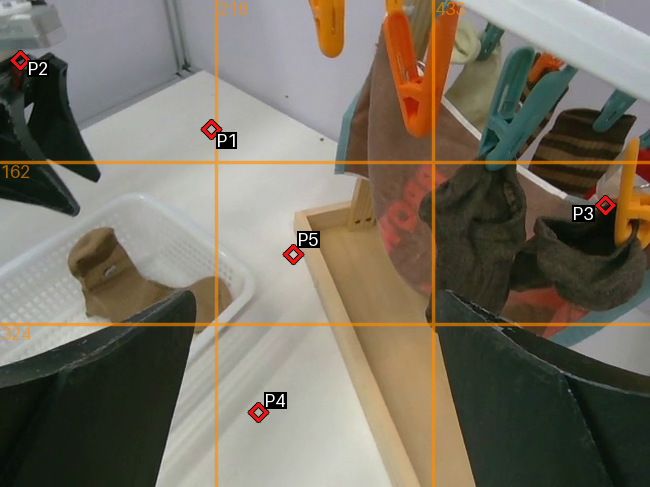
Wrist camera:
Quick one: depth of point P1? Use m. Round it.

0.80 meters

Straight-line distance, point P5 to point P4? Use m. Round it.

0.24 meters

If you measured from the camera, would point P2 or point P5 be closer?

point P2

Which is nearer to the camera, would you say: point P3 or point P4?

point P3

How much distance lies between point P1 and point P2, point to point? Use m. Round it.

0.45 meters

